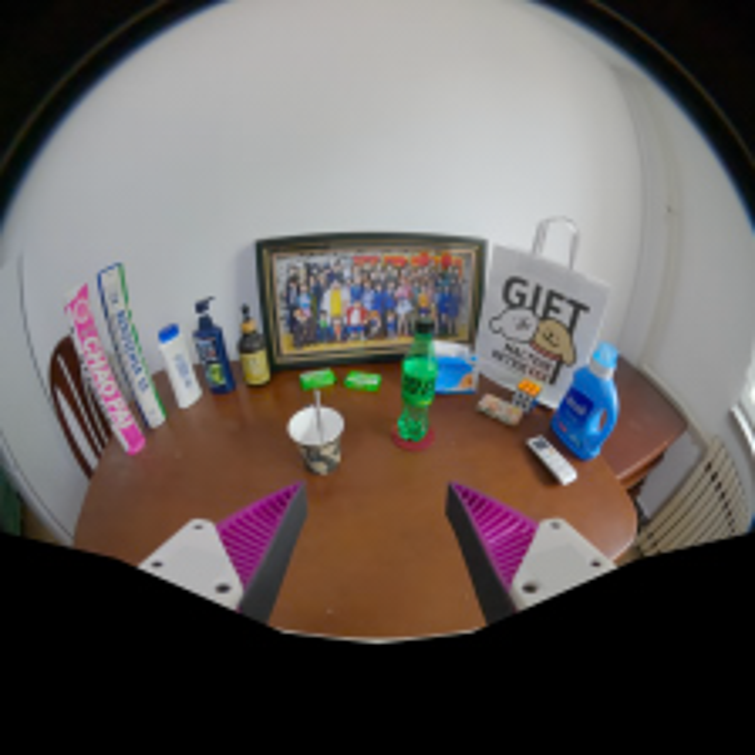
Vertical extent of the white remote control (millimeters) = 20
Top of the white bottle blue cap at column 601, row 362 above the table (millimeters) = 234
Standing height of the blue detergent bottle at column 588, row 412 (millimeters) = 225
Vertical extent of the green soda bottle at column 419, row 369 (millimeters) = 220
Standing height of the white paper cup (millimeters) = 92
